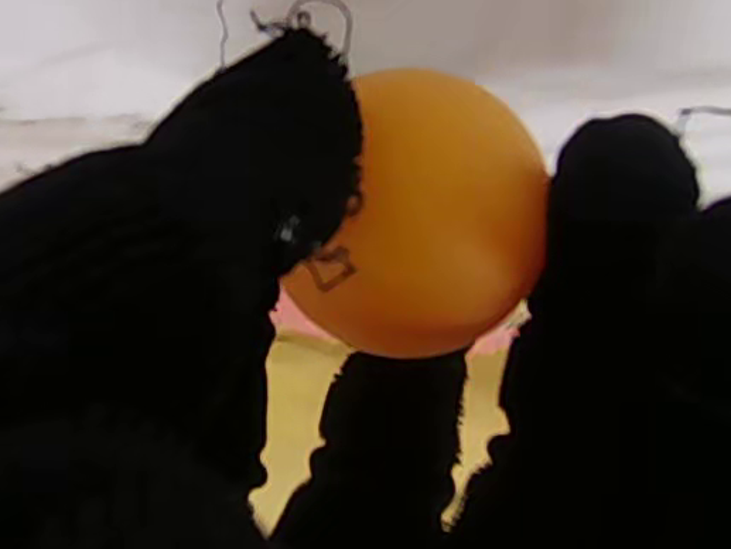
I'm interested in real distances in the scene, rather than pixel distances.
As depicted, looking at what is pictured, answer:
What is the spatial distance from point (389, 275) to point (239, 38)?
9.2 centimetres

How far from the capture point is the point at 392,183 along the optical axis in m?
0.106

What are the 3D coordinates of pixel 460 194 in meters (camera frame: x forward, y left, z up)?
(0.107, -0.013, 0.011)

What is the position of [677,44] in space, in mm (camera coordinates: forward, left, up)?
(157, -61, 46)

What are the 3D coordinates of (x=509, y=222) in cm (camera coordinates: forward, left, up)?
(11.0, -2.0, 0.7)

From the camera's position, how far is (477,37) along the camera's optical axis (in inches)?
6.43

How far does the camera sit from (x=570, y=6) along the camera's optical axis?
0.150 meters

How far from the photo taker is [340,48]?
6.78 inches

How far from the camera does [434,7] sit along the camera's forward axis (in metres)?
0.156

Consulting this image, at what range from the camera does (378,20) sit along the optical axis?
0.531 ft

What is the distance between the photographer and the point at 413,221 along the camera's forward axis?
4.18 inches

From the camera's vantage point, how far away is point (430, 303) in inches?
4.29

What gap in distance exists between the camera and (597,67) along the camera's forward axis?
0.551 feet
